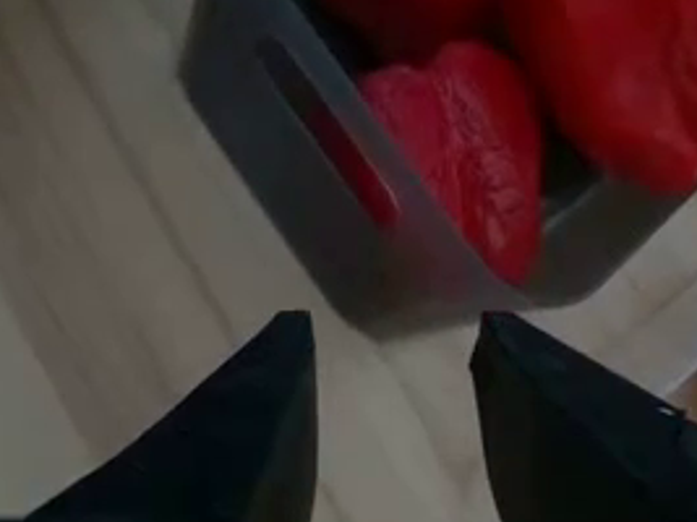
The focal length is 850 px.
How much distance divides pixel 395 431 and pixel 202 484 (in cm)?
20.0

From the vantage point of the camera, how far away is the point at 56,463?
21.6cm

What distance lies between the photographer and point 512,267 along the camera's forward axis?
0.744 feet

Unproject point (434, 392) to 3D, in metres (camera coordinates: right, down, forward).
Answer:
(0.027, 0.041, 0.269)

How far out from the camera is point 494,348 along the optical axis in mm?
97

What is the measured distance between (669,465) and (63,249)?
19.5 centimetres

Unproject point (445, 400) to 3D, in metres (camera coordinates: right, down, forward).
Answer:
(0.030, 0.043, 0.270)

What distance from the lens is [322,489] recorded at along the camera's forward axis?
24.4 centimetres

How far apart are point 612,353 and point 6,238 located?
0.669 feet

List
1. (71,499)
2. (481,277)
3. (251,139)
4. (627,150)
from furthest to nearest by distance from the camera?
(251,139) > (627,150) > (481,277) > (71,499)

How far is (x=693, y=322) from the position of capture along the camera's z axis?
326 millimetres

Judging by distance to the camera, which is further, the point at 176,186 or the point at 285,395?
the point at 176,186

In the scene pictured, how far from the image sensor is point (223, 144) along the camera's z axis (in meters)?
0.259

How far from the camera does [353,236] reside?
0.752ft

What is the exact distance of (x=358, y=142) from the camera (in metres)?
0.203

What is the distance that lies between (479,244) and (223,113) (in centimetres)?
8.5

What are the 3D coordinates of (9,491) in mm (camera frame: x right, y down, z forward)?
(-83, 56, 210)

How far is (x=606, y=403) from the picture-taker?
8.0 centimetres

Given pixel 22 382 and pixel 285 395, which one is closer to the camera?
pixel 285 395

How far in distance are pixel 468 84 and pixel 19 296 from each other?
0.132m

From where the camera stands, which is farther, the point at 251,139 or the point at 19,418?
the point at 251,139

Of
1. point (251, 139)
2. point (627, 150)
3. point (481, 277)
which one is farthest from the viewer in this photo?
point (251, 139)

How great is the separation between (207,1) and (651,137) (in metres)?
0.122
